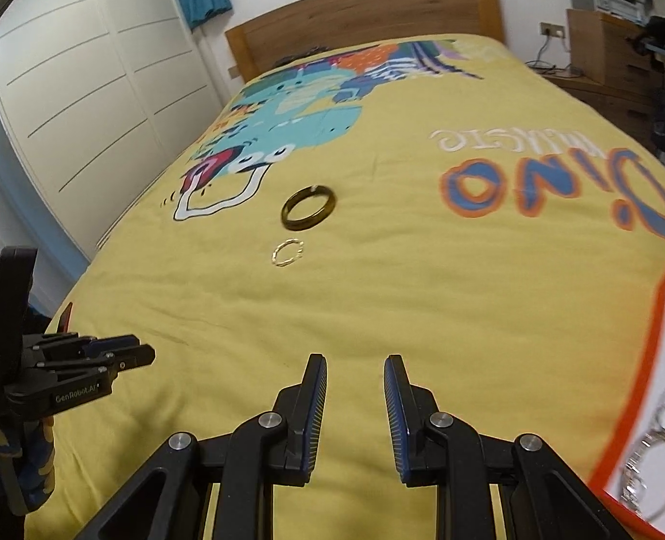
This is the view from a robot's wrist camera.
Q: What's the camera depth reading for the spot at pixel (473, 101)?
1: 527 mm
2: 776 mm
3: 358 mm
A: 1
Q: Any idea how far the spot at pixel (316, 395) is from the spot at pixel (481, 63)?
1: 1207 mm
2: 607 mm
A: 1
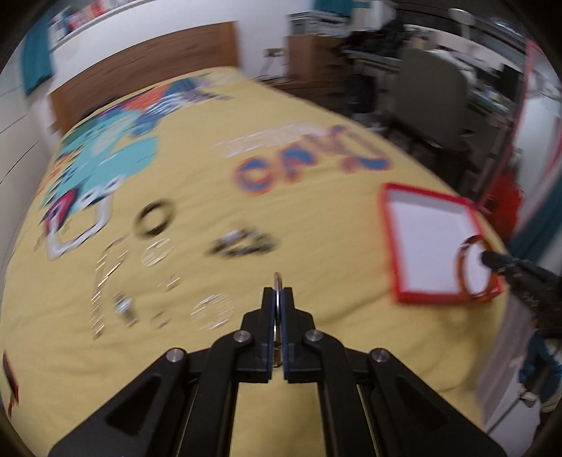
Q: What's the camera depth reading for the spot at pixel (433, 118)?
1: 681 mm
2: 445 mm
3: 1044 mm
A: 1
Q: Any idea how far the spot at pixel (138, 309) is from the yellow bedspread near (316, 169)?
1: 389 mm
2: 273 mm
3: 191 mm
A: 1
